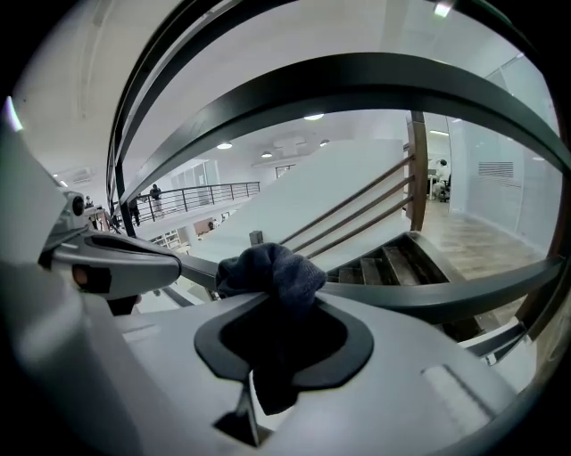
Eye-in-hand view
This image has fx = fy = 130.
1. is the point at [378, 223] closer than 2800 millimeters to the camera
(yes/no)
Yes.
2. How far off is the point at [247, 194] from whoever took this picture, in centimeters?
Roughly 755.0 centimeters.
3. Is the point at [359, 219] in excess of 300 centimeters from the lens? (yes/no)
No.
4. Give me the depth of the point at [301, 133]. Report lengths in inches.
Estimated at 216.3 inches.
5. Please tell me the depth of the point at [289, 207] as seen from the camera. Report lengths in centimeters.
Maybe 166.8 centimeters.
